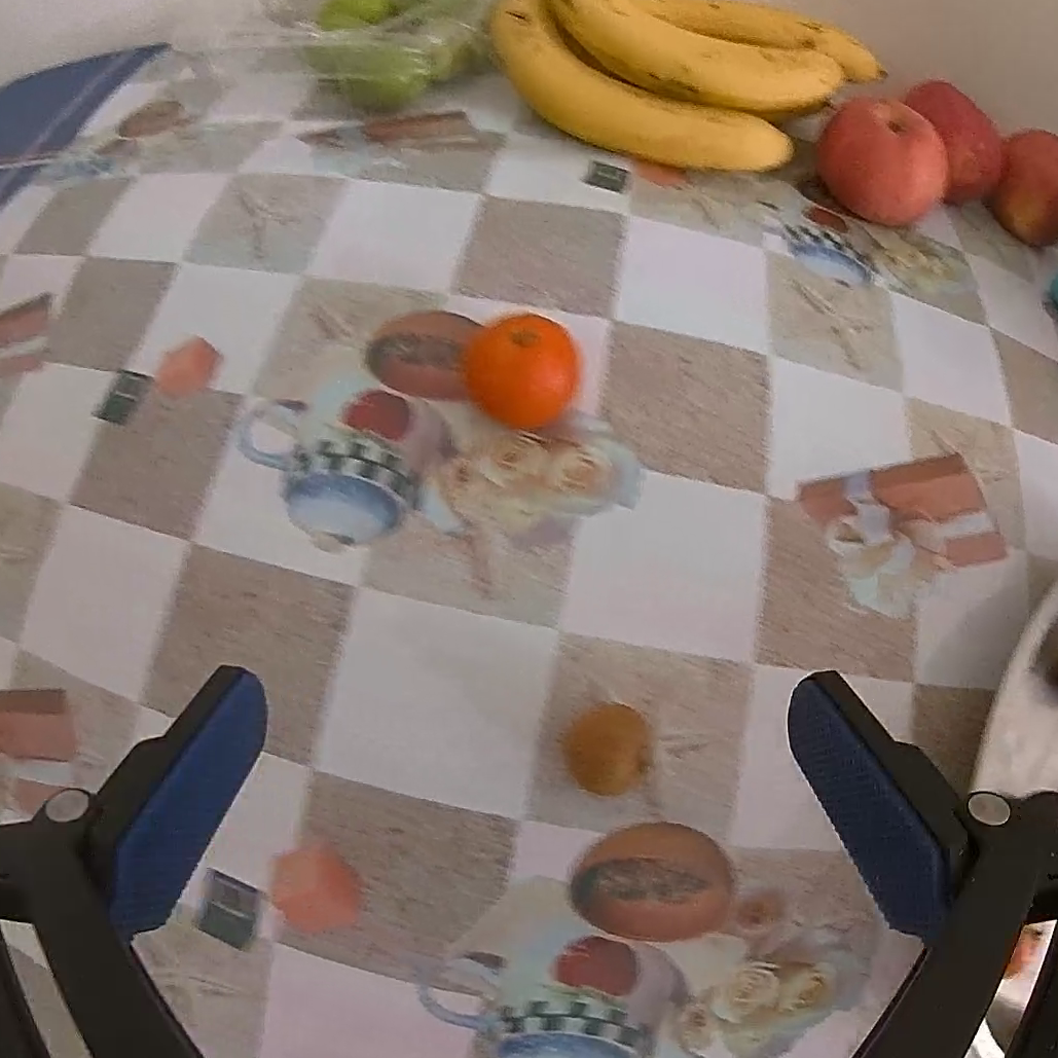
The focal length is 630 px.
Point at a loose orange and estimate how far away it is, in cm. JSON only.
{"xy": [520, 368], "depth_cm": 20.2}
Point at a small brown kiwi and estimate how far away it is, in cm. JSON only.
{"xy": [607, 748], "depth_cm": 16.3}
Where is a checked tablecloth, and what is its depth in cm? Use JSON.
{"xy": [407, 195], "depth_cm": 27.2}
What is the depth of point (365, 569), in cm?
20.5
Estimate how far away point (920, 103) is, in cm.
27.2
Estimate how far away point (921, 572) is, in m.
0.208
